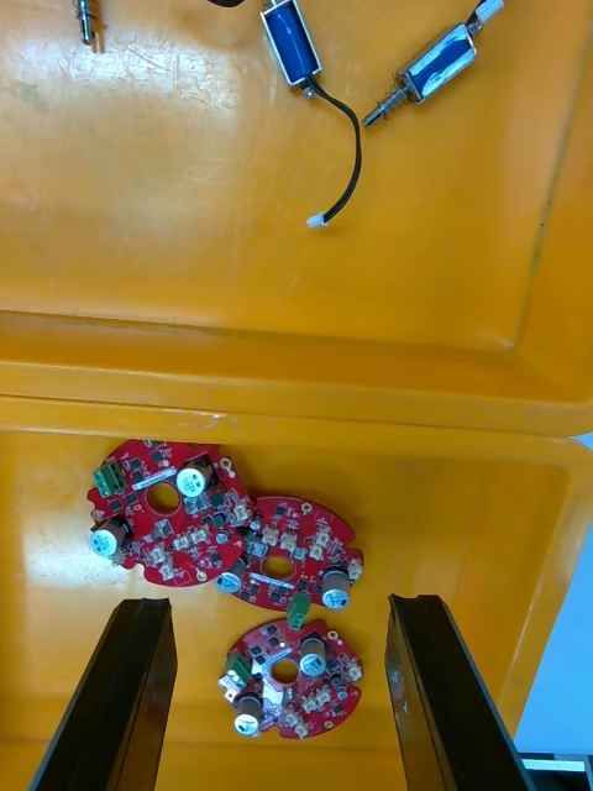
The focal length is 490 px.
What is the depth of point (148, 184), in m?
0.230
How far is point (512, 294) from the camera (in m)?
0.252
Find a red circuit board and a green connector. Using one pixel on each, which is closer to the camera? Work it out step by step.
Red circuit board: at (203, 539), depth ≈ 26.6 cm
Green connector: at (299, 606), depth ≈ 29.5 cm
Compare the depths: 26.6 < 29.5
Closer to the camera: red circuit board
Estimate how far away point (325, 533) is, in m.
0.275
